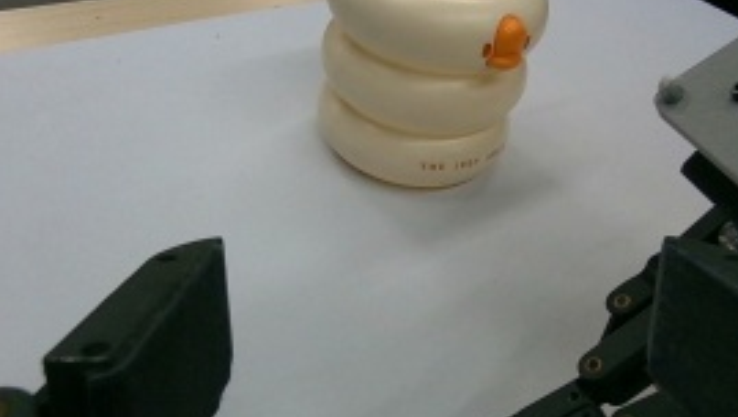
direct distance pixel (621, 135)–the ringed cream holder seen at (432, 37) = 18.6 centimeters
pixel (462, 358) depth = 23.3 centimeters
pixel (621, 135) compared to pixel (423, 385), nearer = pixel (423, 385)
distance camera to pixel (725, 410) = 7.9 centimeters
